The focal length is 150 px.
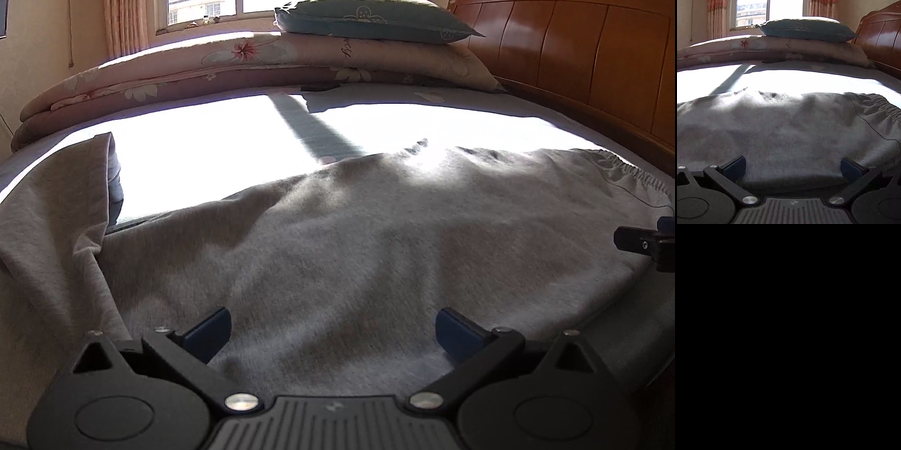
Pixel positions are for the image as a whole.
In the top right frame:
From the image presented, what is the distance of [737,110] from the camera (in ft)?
0.870

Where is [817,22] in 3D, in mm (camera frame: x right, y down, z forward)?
(194, -631, 879)

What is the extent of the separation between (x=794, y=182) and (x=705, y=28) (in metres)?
3.083

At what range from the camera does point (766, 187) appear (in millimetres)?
129

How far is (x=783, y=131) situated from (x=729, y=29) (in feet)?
9.369

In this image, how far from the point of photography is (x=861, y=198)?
50 millimetres

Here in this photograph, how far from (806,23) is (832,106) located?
2.849 ft

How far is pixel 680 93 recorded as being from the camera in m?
0.404

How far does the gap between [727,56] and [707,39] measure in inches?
75.54

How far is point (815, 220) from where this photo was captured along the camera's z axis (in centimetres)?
4.3

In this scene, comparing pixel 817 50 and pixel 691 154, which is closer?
pixel 691 154

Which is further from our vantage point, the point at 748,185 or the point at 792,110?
the point at 792,110

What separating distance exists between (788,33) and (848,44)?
1.479 ft

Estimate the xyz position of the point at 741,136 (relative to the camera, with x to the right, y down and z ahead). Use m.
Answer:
(-0.067, 0.034, 0.199)

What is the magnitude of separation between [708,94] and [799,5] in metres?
2.634

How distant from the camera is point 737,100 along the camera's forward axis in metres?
0.304

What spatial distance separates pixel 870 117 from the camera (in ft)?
0.727

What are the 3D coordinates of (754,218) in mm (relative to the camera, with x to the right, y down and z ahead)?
(-13, 39, 43)

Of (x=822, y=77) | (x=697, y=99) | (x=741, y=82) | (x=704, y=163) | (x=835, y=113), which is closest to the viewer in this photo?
(x=704, y=163)

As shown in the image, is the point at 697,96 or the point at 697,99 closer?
the point at 697,99

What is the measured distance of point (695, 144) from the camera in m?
0.181

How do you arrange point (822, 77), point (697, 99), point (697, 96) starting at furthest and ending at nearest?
point (822, 77)
point (697, 96)
point (697, 99)

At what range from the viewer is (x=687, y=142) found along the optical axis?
185mm
